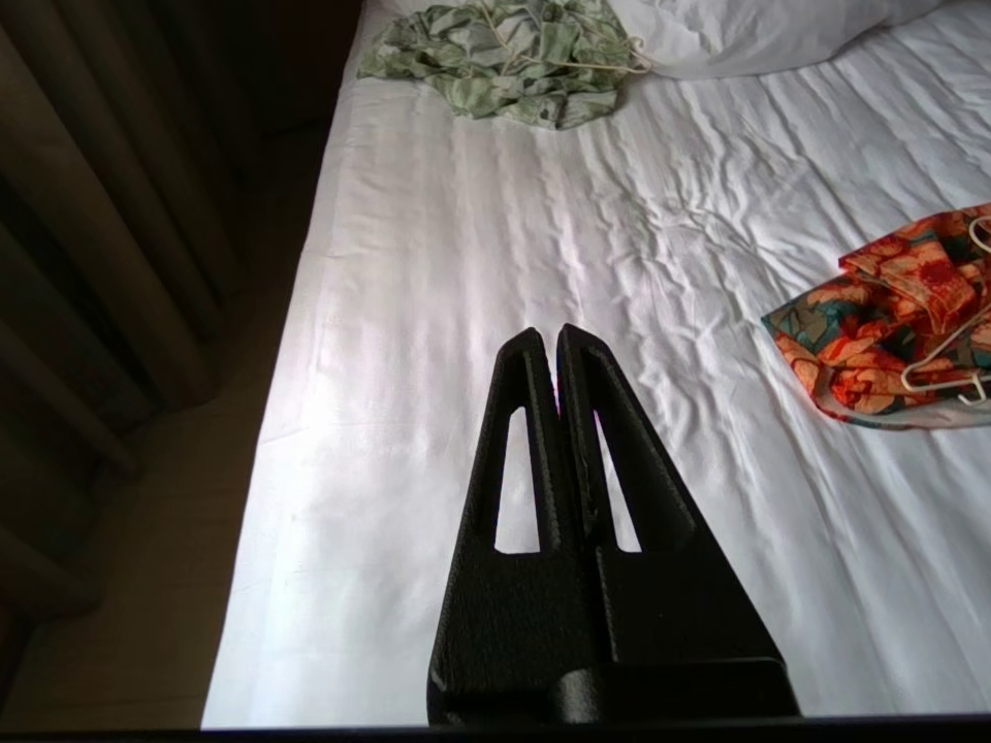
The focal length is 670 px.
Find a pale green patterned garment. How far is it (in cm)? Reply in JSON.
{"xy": [438, 47], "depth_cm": 113.5}
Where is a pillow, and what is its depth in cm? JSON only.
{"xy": [709, 37], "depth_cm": 102.8}
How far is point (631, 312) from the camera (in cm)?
77.5
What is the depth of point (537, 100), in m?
1.050
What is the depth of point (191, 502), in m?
1.274
